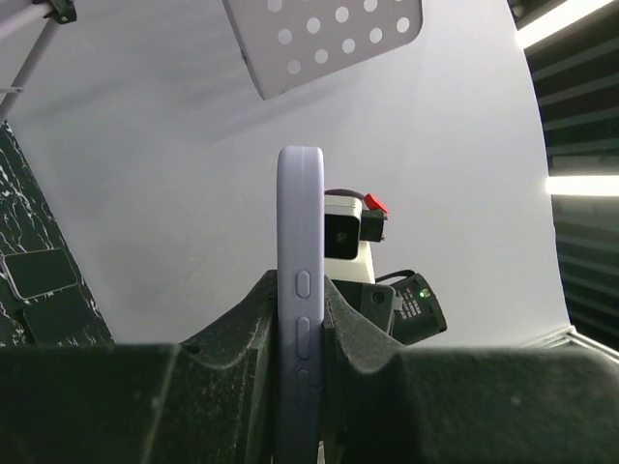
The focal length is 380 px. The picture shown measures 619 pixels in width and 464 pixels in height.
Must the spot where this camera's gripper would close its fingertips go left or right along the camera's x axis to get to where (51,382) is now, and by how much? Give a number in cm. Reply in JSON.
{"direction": "left", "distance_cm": 2.0}

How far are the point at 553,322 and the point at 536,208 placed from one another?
281 millimetres

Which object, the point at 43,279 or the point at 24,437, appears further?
the point at 43,279

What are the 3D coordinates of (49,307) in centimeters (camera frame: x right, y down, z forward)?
(-40.6, 11.7, 60.2)

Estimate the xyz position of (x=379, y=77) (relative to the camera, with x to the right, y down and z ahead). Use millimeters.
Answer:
(148, -302, 723)

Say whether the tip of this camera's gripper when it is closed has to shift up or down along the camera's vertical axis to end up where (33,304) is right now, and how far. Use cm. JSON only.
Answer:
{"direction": "down", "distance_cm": 8.7}

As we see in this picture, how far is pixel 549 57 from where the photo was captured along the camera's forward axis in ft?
6.904

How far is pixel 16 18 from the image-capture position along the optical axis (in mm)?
399

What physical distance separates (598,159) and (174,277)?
2.332m

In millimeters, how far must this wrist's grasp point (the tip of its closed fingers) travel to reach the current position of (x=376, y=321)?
107

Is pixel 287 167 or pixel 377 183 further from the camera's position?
pixel 377 183

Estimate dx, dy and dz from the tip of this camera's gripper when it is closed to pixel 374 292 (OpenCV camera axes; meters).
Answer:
(0.048, 0.019, 0.094)

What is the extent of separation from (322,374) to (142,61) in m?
0.785

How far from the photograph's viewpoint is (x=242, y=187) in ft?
2.442

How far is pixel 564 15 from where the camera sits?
1.920 meters

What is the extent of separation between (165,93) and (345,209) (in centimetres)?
59.7

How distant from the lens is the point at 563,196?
2.368 meters

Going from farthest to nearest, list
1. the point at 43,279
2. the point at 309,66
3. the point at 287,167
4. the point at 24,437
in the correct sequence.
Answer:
the point at 43,279
the point at 309,66
the point at 287,167
the point at 24,437

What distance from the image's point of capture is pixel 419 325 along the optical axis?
1.053ft

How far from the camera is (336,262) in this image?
0.906 feet

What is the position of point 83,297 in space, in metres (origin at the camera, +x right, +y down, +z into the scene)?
(-0.412, 0.117, 0.707)

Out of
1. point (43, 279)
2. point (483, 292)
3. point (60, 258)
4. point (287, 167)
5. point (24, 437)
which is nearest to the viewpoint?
point (24, 437)

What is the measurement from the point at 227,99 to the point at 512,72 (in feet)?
1.825

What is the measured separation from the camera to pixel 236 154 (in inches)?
28.98

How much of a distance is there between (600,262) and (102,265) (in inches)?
106.93

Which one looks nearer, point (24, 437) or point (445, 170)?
point (24, 437)

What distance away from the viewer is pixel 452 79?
72.9cm
